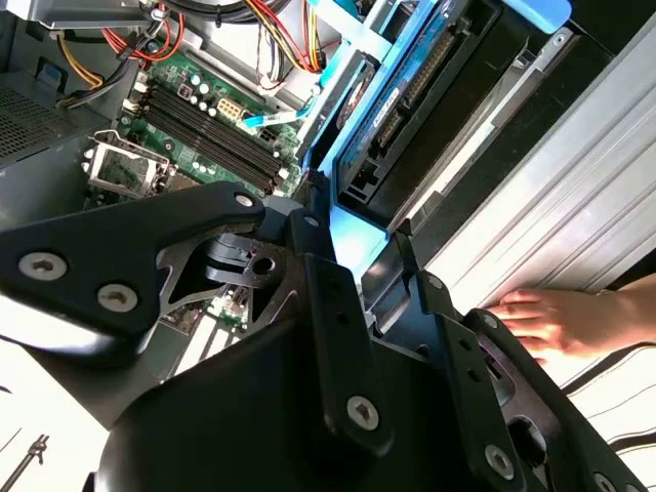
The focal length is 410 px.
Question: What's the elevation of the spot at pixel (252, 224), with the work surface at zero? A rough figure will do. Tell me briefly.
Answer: Its height is 29cm.

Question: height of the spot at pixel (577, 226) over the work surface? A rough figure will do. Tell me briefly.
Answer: Its height is 0cm.

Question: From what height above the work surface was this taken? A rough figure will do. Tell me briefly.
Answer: It's 39cm up.

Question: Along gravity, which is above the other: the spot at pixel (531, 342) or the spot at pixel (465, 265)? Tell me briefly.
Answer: The spot at pixel (531, 342) is higher.

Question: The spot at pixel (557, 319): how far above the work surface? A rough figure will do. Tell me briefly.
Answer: Its height is 4cm.

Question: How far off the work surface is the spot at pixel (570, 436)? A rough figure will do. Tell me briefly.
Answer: It's 33cm up.

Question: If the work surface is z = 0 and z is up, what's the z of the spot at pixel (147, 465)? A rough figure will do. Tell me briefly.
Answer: Its height is 36cm.

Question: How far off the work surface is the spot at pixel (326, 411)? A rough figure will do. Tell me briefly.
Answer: It's 35cm up.

